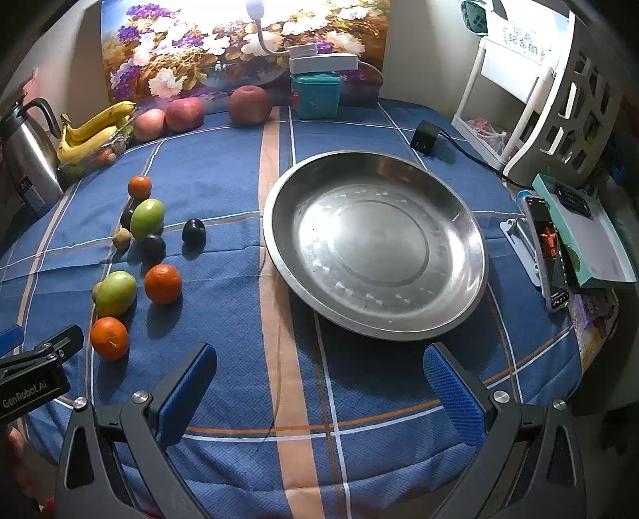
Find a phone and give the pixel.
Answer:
(545,252)

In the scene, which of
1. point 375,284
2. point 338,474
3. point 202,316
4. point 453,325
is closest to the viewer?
point 338,474

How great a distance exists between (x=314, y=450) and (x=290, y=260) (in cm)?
16.0

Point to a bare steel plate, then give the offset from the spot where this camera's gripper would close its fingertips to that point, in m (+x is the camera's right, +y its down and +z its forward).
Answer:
(376, 244), offset (0.059, -0.068, 0.121)

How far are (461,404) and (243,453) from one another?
0.160 m

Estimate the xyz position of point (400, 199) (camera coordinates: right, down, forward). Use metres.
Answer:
(0.103, -0.094, 0.286)

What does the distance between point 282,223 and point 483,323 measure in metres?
0.232

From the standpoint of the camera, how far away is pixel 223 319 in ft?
0.651

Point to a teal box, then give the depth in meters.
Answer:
(316,96), 0.337 meters

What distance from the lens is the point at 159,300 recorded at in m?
0.185

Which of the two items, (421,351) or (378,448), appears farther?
(421,351)

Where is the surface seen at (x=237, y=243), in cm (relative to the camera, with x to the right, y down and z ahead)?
(-8.2, -3.1, 23.6)

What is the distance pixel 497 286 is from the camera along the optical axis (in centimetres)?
23.6

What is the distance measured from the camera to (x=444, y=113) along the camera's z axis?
50.9 centimetres

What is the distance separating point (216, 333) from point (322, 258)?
120mm

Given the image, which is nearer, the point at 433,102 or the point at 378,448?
the point at 378,448

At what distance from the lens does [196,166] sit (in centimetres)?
29.4

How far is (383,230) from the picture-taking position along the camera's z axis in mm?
260

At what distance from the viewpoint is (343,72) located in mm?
363

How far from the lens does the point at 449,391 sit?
79mm
